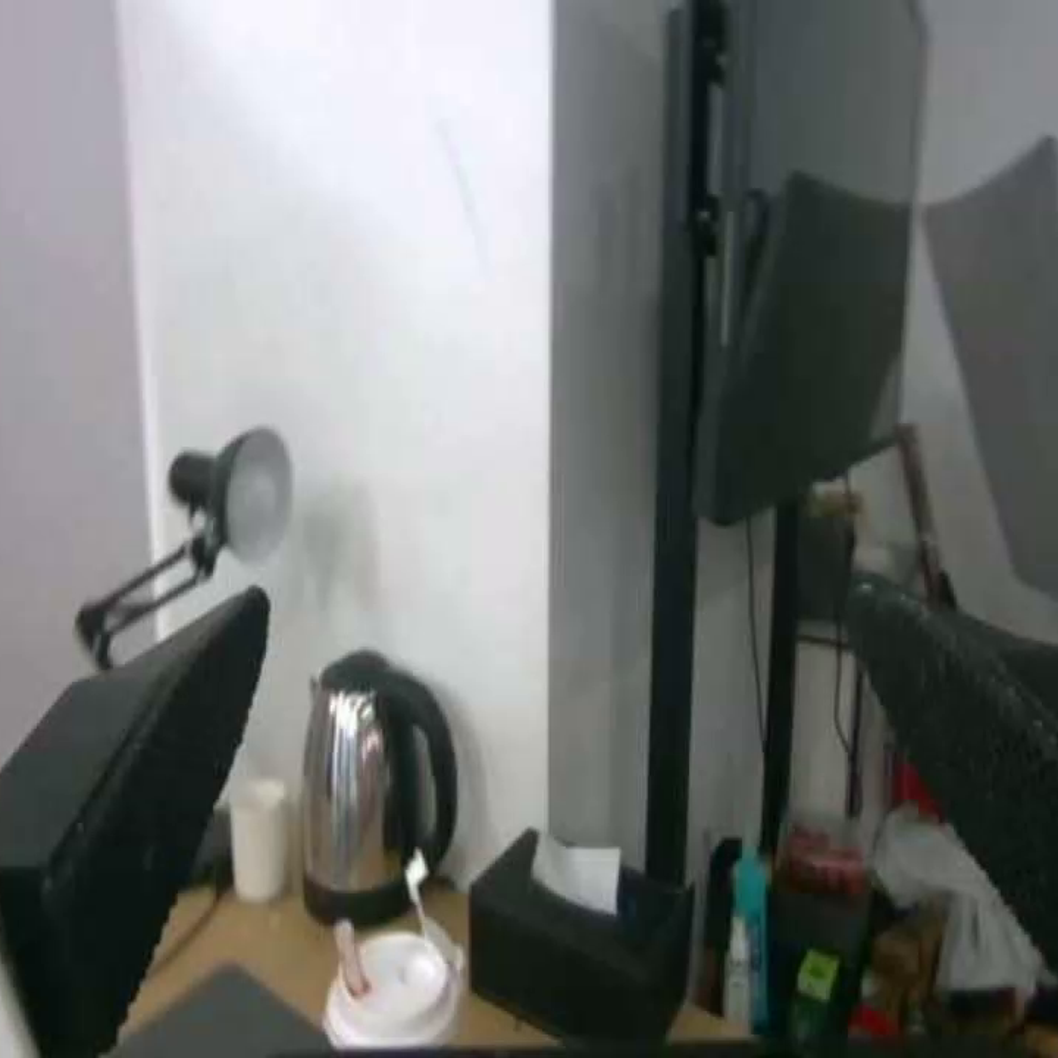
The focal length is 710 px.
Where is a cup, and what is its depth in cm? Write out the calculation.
Pixel: (257, 798)
Edge pixels: (231, 840), (287, 840)
Size in the image = 287 - 231 = 56 px
Real size ≈ 6.8 cm
Distance = focal length · real size / size in the image = 710 · 6.8 / 56 = 86.2 cm
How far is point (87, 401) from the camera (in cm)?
121.0
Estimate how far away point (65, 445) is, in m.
1.194
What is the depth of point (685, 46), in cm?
73.9
